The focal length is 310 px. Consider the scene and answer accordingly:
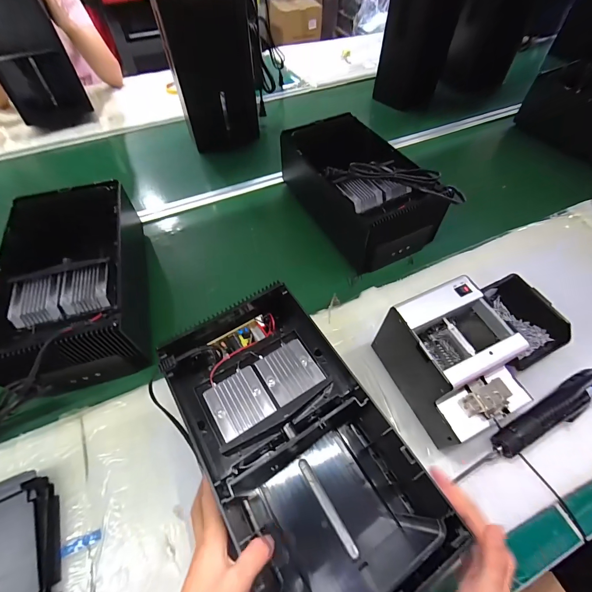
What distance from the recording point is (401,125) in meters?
1.13

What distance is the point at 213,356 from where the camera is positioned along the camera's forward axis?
0.43 m

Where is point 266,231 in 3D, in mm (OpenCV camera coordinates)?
(-71, -152, 733)

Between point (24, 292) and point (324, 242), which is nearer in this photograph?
point (24, 292)

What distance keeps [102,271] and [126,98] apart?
919mm

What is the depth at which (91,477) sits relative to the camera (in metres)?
0.43

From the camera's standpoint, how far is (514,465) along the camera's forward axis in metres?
0.44

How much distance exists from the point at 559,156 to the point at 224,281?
99.2cm

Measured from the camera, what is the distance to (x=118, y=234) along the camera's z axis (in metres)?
0.53

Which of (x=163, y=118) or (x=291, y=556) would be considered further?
(x=163, y=118)

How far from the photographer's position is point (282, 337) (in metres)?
0.44

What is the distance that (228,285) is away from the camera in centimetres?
65.3

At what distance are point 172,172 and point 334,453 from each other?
2.880ft

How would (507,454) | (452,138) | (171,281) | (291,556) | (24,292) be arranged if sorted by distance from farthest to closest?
(452,138), (171,281), (24,292), (507,454), (291,556)

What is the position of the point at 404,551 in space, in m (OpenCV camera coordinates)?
(0.132, 0.311, 0.378)

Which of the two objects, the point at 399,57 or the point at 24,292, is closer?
the point at 24,292

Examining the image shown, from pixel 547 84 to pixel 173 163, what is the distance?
1.08m

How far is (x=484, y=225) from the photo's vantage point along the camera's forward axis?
3.449 feet

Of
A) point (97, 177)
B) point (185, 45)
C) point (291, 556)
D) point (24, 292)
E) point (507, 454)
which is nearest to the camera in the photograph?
point (291, 556)

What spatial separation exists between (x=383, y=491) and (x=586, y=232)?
70.1cm

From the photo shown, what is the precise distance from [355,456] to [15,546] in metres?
0.43

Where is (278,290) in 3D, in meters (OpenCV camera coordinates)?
(-0.025, -0.008, 0.442)

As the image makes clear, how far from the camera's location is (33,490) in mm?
401
